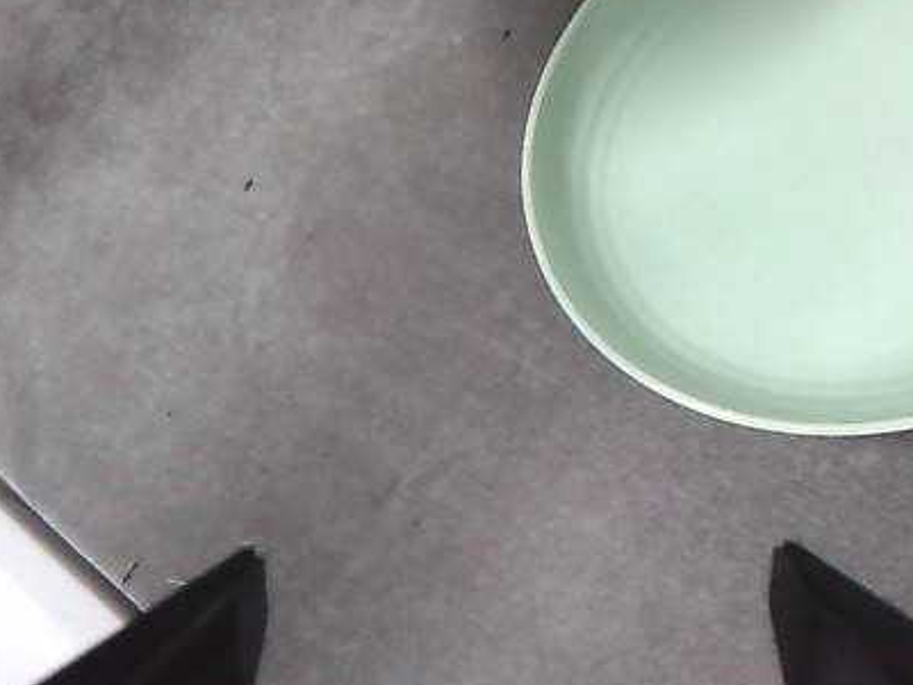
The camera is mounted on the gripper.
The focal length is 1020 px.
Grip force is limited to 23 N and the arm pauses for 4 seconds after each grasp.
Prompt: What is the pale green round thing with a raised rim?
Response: It is a shallow dish, like a plate or low bowl.

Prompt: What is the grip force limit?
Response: 23 N

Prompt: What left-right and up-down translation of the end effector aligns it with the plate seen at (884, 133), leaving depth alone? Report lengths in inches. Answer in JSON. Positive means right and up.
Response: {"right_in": 4.6, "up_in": 0.5}

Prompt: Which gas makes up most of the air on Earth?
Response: Nitrogen

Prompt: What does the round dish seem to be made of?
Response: Plastic or glazed ceramic

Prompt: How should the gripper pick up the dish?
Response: Grip it gently by the rim and keep it level

